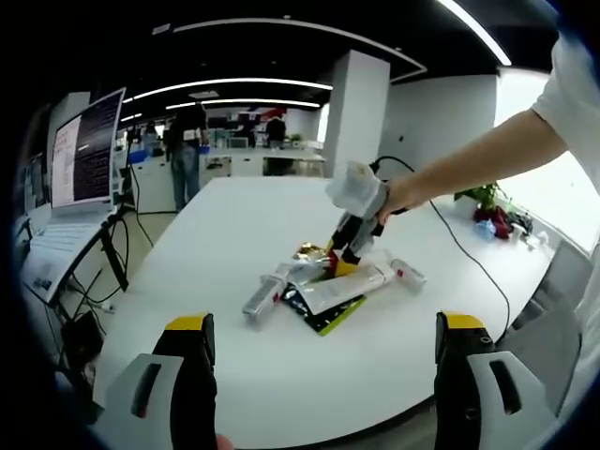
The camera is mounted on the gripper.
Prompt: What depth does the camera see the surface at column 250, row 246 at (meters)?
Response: The surface at column 250, row 246 sits about 0.437 meters away.

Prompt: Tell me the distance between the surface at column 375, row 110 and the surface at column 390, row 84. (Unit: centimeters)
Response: My estimate is 125.6 centimeters.

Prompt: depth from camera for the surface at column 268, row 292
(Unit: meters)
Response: It's roughly 0.279 meters from the lens.

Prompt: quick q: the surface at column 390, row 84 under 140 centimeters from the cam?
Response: No.

